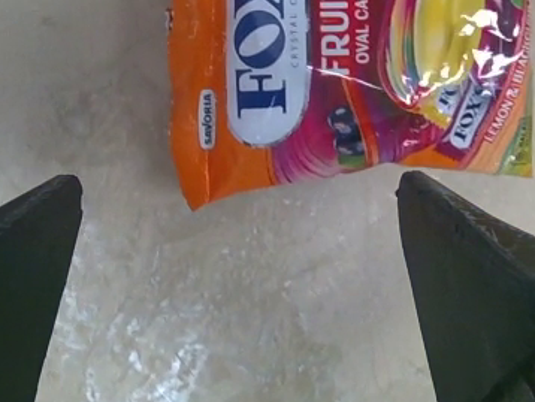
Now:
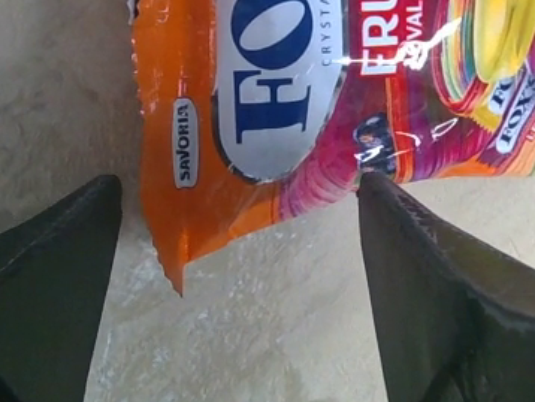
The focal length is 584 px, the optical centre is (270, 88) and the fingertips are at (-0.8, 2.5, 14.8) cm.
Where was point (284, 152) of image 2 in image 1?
[272, 127]
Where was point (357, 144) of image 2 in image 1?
[332, 129]
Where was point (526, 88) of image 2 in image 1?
[474, 96]
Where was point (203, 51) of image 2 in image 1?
[220, 58]
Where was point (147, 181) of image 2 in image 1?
[179, 142]
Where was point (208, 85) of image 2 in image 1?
[222, 80]
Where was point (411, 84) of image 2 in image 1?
[364, 84]
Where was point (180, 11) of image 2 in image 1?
[204, 32]
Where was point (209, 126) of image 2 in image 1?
[222, 106]
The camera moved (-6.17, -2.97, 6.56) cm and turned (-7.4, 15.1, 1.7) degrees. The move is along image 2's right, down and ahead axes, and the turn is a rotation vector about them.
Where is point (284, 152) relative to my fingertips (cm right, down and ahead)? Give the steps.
Same point in image 1: (272, 127)
Lens distortion: small
With the camera's turn undone = (272, 127) rotated by (7.4, -15.1, -1.7) degrees = (114, 53)
Parallax in x = 114 - 284 = -170 px
Pixels from centre = 114 - 270 = -156 px
Depth = (focal length * move right - pixels from centre * move ahead) / parallax = (584 * (-6.17) - (-156) * 6.56) / (-170) = (-3603.28 - (-1023.36)) / (-170) = -2579.92 / (-170) = 15.2 cm
Right of the camera = (x - centre x) * depth / focal length = (284 - 270) * 15.2 / 584 = 0.4 cm
Down from the camera = (y - centre y) * depth / focal length = (152 - 88) * 15.2 / 584 = 1.7 cm
Offset = (right, down, depth) - fingertips = (0.4, 1.7, 15.2) - (-0.8, 2.5, 14.8) = (1.2, -0.8, 0.4) cm
Would closing now pinch that exact spot? maybe
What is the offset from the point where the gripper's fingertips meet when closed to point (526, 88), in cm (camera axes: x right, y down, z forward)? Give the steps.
Same point in image 1: (474, 96)
Lens distortion: small
With the camera's turn undone = (474, 96) rotated by (7.4, -15.1, -1.7) degrees = (312, 18)
Parallax in x = 312 - 526 = -214 px
Pixels from centre = 312 - 270 = 42 px
Depth = (focal length * move right - pixels from centre * move ahead) / parallax = (584 * (-6.17) - 42 * 6.56) / (-214) = (-3603.28 - 275.52) / (-214) = -3878.8 / (-214) = 18.1 cm
Right of the camera = (x - centre x) * depth / focal length = (526 - 270) * 18.1 / 584 = 7.9 cm
Down from the camera = (y - centre y) * depth / focal length = (88 - 88) * 18.1 / 584 = 0.0 cm
Offset = (right, down, depth) - fingertips = (7.9, 0.0, 18.1) - (-0.8, 2.5, 14.8) = (8.7, -2.5, 3.3) cm
Would closing now pinch that exact spot? no
